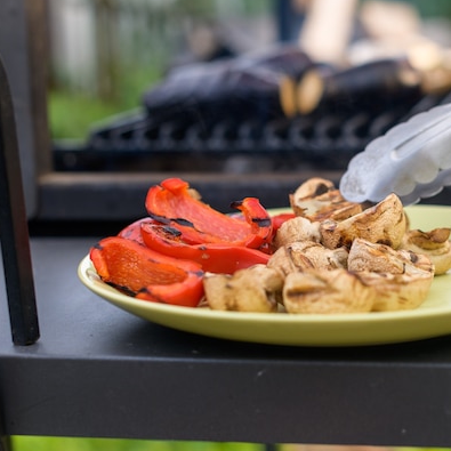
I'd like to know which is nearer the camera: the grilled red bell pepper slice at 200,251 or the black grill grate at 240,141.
the grilled red bell pepper slice
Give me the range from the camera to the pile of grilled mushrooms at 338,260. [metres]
0.687 metres
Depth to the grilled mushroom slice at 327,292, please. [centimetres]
61.7 centimetres
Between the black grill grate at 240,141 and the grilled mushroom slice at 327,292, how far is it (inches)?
22.6 inches
